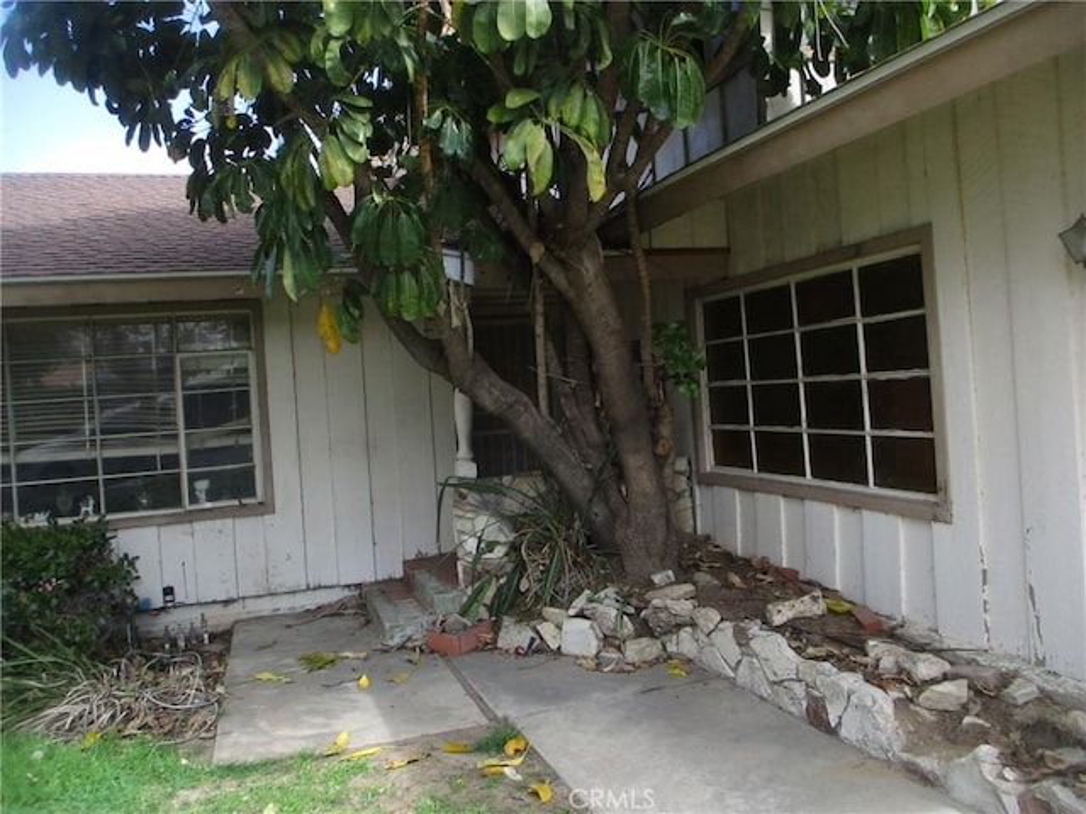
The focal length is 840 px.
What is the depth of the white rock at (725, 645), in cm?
441.8
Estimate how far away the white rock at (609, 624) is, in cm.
486.3
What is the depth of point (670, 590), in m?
4.996
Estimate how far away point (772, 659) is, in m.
4.070
